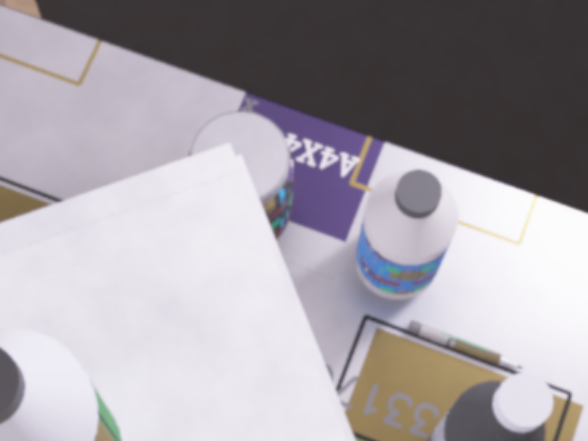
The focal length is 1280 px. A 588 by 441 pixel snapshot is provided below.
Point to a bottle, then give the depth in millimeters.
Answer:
(26, 427), 491 millimeters

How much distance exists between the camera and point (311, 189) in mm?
993

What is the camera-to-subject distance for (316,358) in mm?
667

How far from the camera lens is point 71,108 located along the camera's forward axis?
1.011 m

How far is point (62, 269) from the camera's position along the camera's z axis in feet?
2.232

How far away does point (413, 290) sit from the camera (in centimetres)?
94.6

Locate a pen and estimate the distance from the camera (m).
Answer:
(461,345), 0.946 m

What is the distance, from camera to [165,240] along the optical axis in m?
0.687

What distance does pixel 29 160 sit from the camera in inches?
39.23
